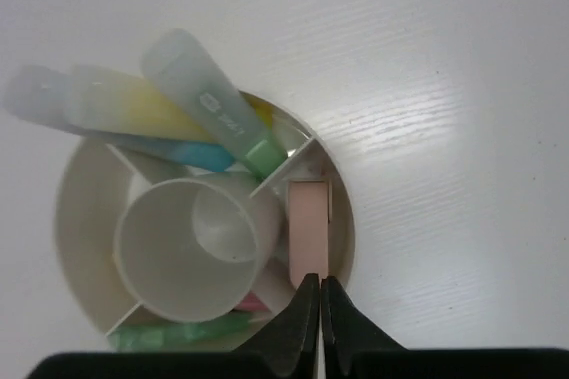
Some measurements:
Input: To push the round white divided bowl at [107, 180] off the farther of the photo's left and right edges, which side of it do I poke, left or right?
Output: left
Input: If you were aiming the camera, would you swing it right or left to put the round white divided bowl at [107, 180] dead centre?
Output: left
